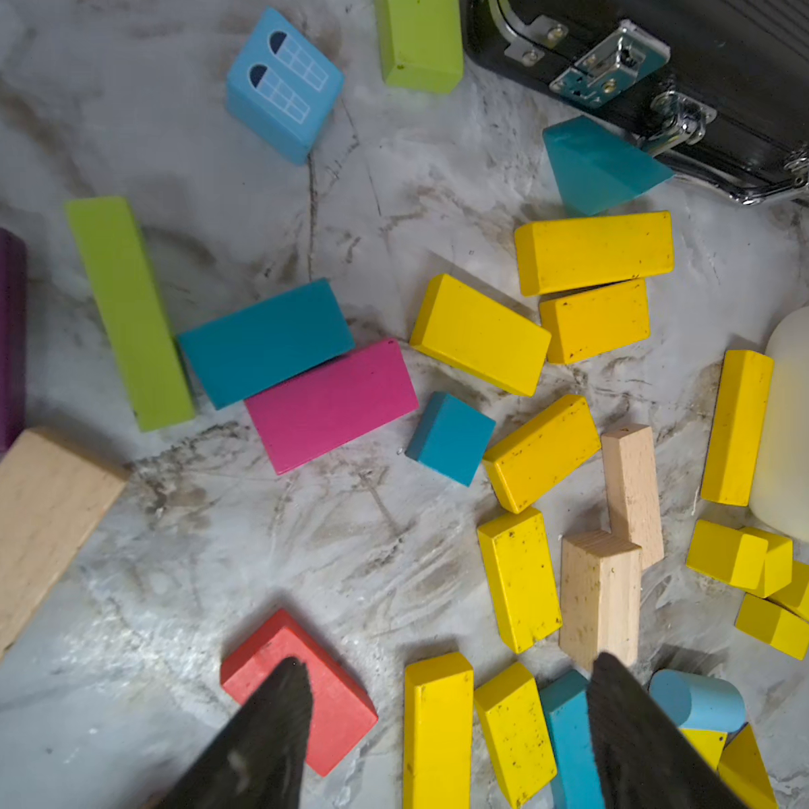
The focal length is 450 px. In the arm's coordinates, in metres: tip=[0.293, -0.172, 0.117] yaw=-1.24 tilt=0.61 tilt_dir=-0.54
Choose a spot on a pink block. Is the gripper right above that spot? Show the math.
Pink block: at (311, 414)
Going straight down, the gripper lands at: (331, 529)
Error right in the image ~ -0.008 m
Error up in the image ~ 0.046 m
Image right, in the arm's axes = (cos(yaw), sin(yaw)) = (cos(-1.24), sin(-1.24)) = (0.325, -0.946)
Image up, in the arm's axes = (-sin(yaw), cos(yaw)) = (0.946, 0.325)
Move = error right * image right + error up * image up = -0.008 * (0.325, -0.946) + 0.046 * (0.946, 0.325) = (0.041, 0.023) m
Goal = tip + move = (0.293, -0.172) + (0.041, 0.023) = (0.334, -0.149) m
Length of the move = sqrt(0.041**2 + 0.023**2) = 0.047 m
Lined up (within 0.02 m)? 0.047 >= 0.02, so no
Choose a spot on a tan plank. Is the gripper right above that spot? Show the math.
Tan plank: at (37, 541)
Going straight down, the gripper lands at: (331, 529)
Error right in the image ~ -0.089 m
Error up in the image ~ 0.015 m, after correcting for the viewing angle (in raw pixels, the point is below the landing spot)
Image right, in the arm's axes = (cos(yaw), sin(yaw)) = (cos(-1.24), sin(-1.24)) = (0.325, -0.946)
Image up, in the arm's axes = (-sin(yaw), cos(yaw)) = (0.946, 0.325)
Move = error right * image right + error up * image up = -0.089 * (0.325, -0.946) + 0.015 * (0.946, 0.325) = (-0.015, 0.089) m
Goal = tip + move = (0.293, -0.172) + (-0.015, 0.089) = (0.278, -0.083) m
Length of the move = sqrt((-0.015)**2 + 0.089**2) = 0.090 m
Lined up (within 0.02 m)? 0.090 >= 0.02, so no
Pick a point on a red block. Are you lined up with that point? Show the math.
Red block: at (343, 723)
Going straight down, the gripper lands at: (331, 529)
Error right in the image ~ 0.000 m
Error up in the image ~ -0.070 m
Image right, in the arm's axes = (cos(yaw), sin(yaw)) = (cos(-1.24), sin(-1.24)) = (0.325, -0.946)
Image up, in the arm's axes = (-sin(yaw), cos(yaw)) = (0.946, 0.325)
Move = error right * image right + error up * image up = 0.000 * (0.325, -0.946) + (-0.070) * (0.946, 0.325) = (-0.066, -0.023) m
Goal = tip + move = (0.293, -0.172) + (-0.066, -0.023) = (0.227, -0.195) m
Length of the move = sqrt((-0.066)**2 + (-0.023)**2) = 0.070 m
Lined up (within 0.02 m)? 0.070 >= 0.02, so no
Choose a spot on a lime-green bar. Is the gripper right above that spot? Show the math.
Lime-green bar: at (104, 228)
Going straight down, the gripper lands at: (331, 529)
Error right in the image ~ -0.065 m
Error up in the image ~ 0.097 m
Image right, in the arm's axes = (cos(yaw), sin(yaw)) = (cos(-1.24), sin(-1.24)) = (0.325, -0.946)
Image up, in the arm's axes = (-sin(yaw), cos(yaw)) = (0.946, 0.325)
Move = error right * image right + error up * image up = -0.065 * (0.325, -0.946) + 0.097 * (0.946, 0.325) = (0.071, 0.093) m
Goal = tip + move = (0.293, -0.172) + (0.071, 0.093) = (0.364, -0.079) m
Length of the move = sqrt(0.071**2 + 0.093**2) = 0.117 m
Lined up (within 0.02 m)? 0.117 >= 0.02, so no
